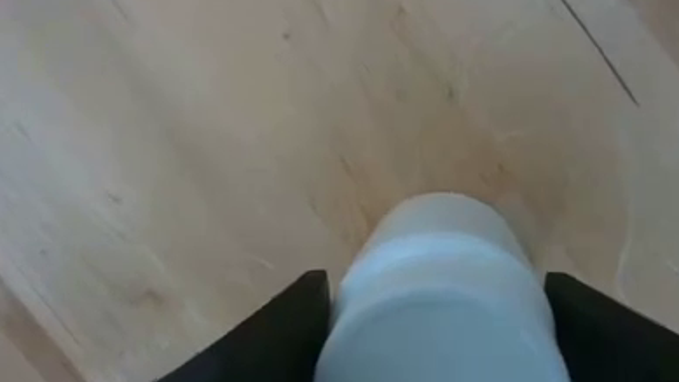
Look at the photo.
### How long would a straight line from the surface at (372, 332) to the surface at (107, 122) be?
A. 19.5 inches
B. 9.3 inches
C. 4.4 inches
C

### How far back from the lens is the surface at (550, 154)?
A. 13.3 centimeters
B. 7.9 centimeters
A

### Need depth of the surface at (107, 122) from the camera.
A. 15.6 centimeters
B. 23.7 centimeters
A

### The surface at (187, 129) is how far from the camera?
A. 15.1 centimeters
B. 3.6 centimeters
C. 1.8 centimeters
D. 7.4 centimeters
A

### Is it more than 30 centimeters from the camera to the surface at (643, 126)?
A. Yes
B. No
B

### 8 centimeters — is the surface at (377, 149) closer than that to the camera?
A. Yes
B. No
B

